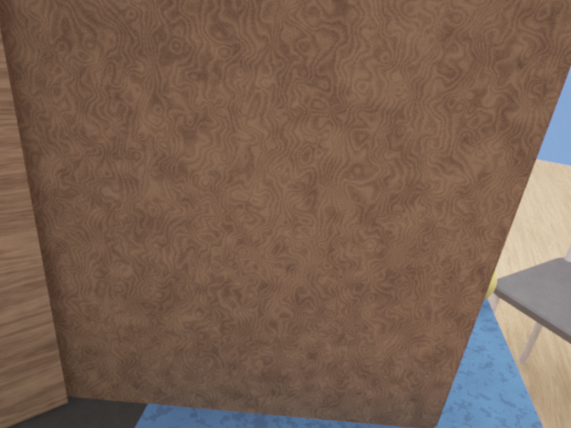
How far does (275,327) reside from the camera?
32.0cm

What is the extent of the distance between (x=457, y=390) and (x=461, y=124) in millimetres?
272

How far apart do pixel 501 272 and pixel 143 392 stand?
2259 millimetres

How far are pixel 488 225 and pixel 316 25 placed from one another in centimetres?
16.3

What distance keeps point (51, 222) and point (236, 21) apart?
0.175m

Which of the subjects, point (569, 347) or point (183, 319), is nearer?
point (183, 319)

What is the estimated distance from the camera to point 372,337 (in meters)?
0.320

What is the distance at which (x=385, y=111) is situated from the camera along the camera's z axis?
25.0cm

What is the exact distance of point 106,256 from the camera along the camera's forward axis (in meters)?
0.300

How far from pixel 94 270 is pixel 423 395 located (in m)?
0.268

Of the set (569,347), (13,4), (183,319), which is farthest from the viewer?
(569,347)

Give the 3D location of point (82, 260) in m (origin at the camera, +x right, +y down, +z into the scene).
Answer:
(-0.139, 0.032, 0.303)

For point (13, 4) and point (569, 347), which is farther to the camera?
point (569, 347)

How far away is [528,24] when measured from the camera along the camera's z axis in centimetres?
22.7

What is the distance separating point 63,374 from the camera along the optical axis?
13.75 inches

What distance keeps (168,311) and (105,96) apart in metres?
0.153

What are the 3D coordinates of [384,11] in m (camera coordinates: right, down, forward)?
(0.051, -0.105, 0.228)

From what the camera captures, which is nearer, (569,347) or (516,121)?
(516,121)

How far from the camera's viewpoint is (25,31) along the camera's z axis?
9.52 inches

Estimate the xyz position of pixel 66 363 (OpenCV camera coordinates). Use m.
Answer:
(-0.171, 0.117, 0.344)

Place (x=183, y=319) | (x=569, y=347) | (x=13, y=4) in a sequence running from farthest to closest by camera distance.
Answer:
(x=569, y=347) → (x=183, y=319) → (x=13, y=4)

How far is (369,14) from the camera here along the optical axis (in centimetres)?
23.0

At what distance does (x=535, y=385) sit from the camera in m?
1.521
